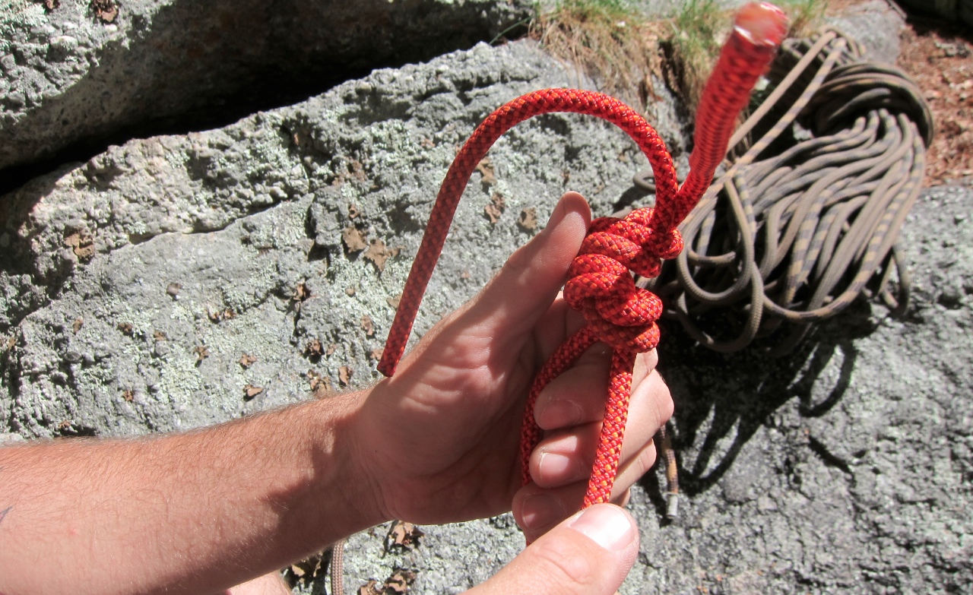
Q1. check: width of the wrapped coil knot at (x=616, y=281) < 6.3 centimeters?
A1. Yep

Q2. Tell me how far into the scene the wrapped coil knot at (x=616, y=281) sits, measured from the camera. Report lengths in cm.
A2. The depth is 34.1 centimeters.

